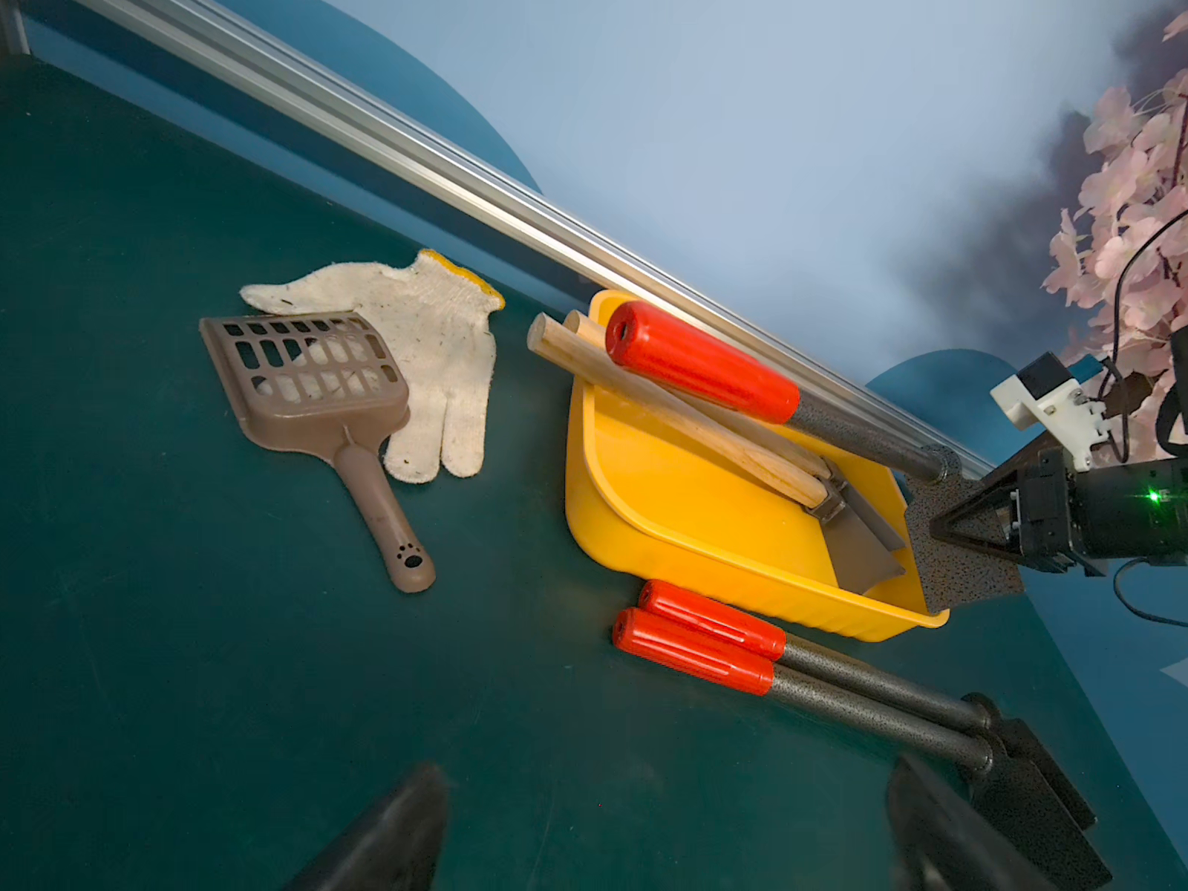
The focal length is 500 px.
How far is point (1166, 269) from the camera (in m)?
0.380
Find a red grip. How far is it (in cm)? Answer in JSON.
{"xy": [655, 344], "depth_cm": 26.3}
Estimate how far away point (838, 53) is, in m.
0.384
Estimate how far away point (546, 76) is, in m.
0.374
